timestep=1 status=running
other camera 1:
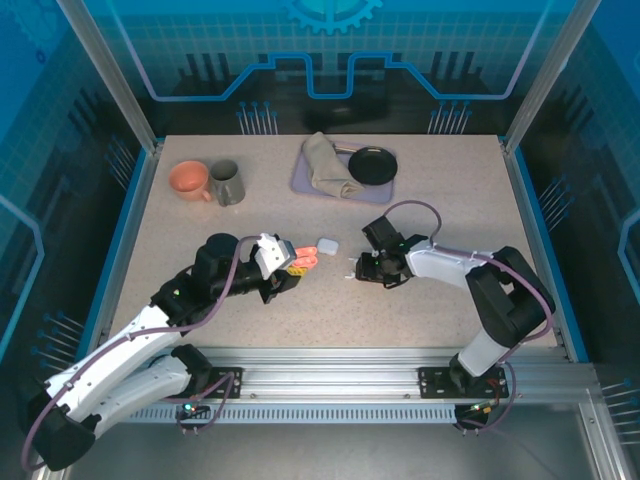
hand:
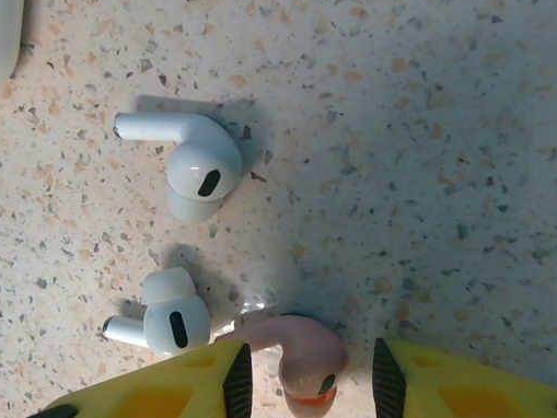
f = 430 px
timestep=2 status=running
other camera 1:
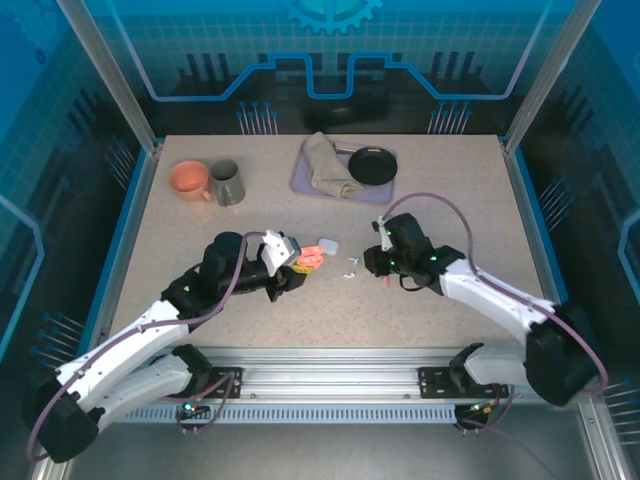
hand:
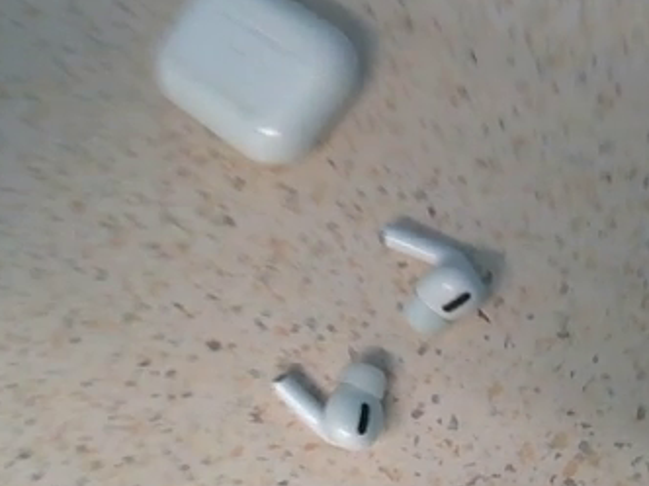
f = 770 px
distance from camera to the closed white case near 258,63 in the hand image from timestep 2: 8.4 in.
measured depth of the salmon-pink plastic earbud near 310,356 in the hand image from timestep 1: 3.6 in.
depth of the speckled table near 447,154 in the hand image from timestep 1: 3.2 in.
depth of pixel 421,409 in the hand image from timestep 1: 2.4 in.
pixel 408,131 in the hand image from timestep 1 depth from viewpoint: 3.3 in.
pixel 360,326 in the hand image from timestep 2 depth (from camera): 8.2 in.
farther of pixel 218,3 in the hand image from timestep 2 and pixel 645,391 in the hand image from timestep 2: Pixel 218,3 in the hand image from timestep 2.
